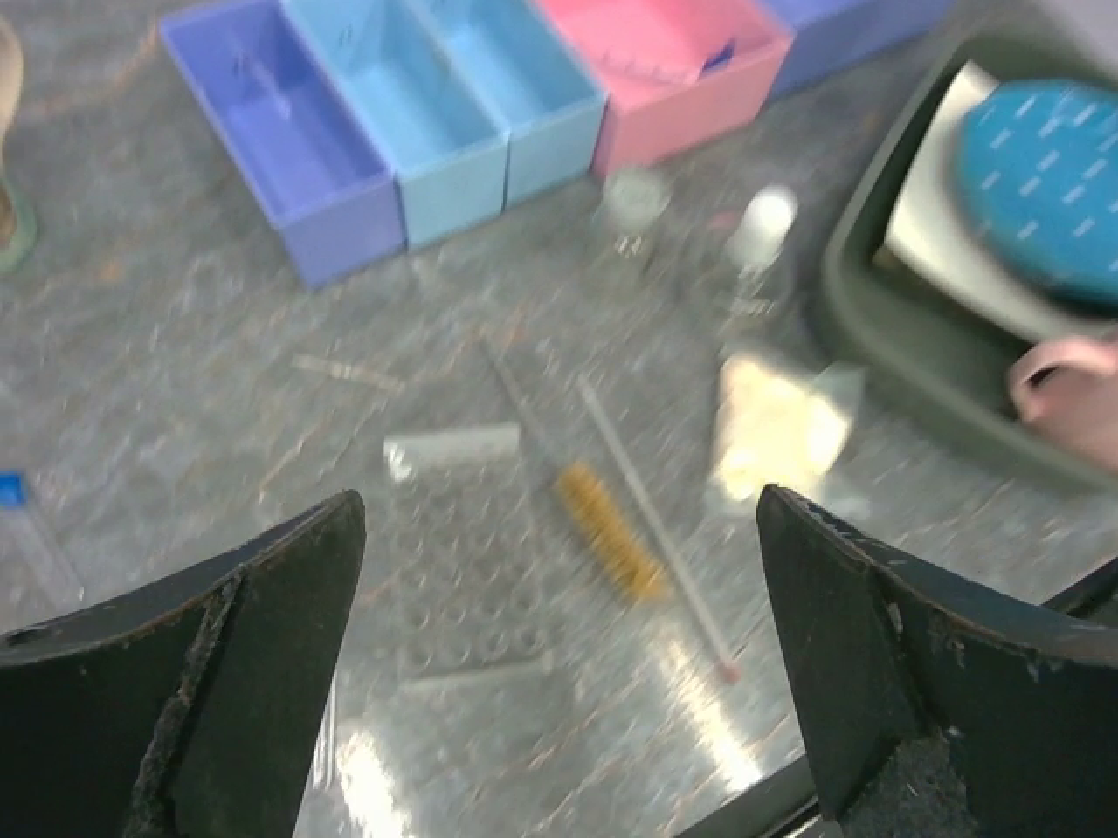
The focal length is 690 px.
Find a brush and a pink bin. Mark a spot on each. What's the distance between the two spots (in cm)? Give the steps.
Brush: pixel (580, 489), depth ≈ 39.6 cm
Pink bin: pixel (704, 95), depth ≈ 47.0 cm
Offset in the image plane ≈ 27.9 cm
Depth offset = 47.0 - 39.6 = 7.4 cm
Straight-line distance = √(offset in the image plane² + depth offset²) = √(27.9² + 7.4²) = 28.9 cm
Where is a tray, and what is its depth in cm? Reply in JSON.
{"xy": [883, 306], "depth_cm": 48.4}
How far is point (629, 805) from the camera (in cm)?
35.1
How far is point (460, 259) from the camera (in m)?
0.46
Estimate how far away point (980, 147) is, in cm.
48.2
